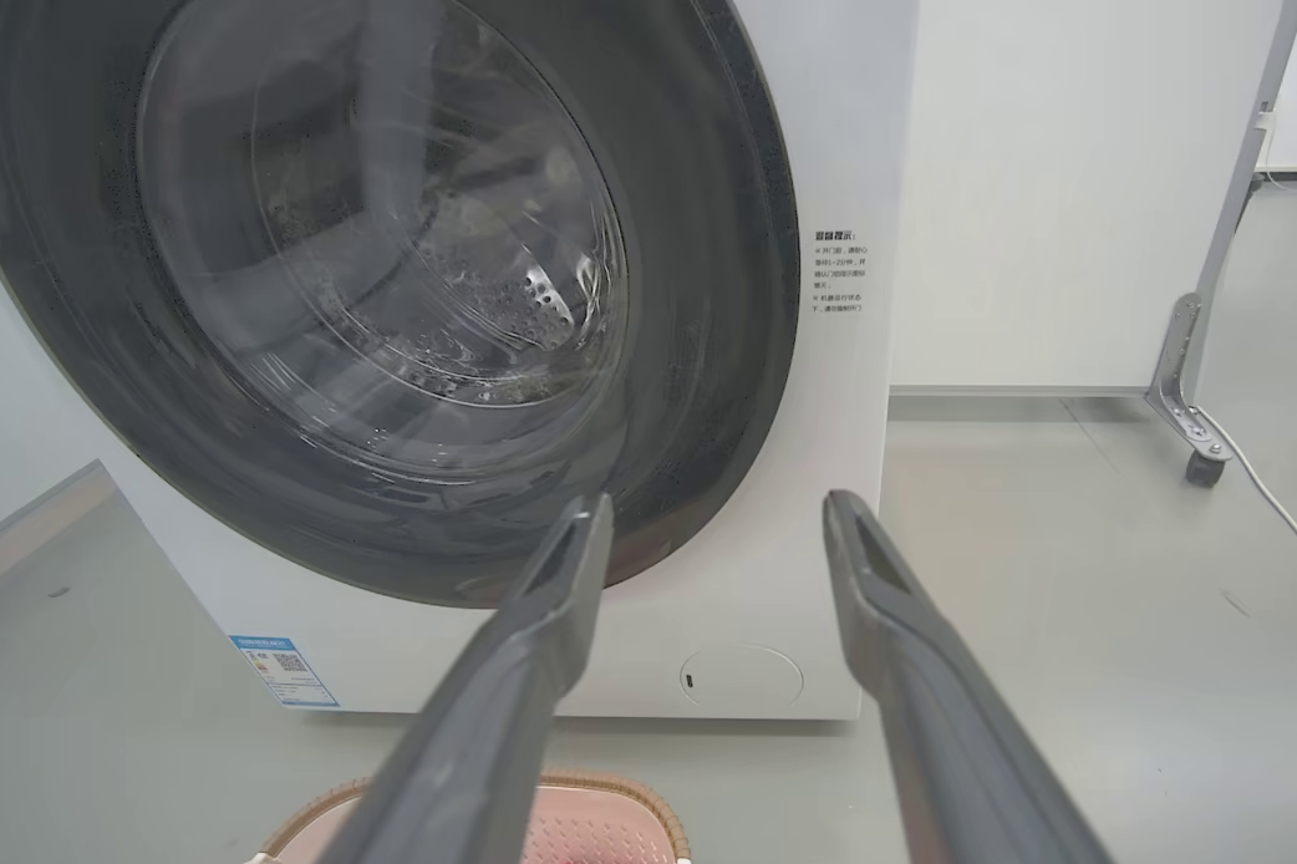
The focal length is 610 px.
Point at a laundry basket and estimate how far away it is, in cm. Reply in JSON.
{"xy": [604, 826], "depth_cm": 45.6}
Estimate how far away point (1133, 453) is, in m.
1.05
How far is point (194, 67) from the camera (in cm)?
32.6
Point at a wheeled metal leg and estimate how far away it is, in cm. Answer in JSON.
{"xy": [1163, 396], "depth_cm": 104.6}
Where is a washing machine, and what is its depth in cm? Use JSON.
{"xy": [443, 253], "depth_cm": 41.2}
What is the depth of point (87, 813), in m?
0.59
